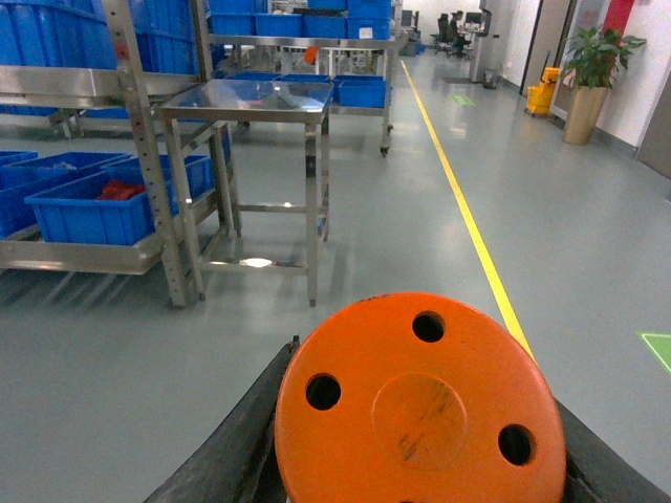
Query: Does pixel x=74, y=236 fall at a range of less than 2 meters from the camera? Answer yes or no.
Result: yes
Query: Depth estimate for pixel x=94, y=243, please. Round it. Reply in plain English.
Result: About 1.4 meters.
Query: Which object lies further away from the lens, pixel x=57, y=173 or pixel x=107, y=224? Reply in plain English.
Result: pixel x=57, y=173
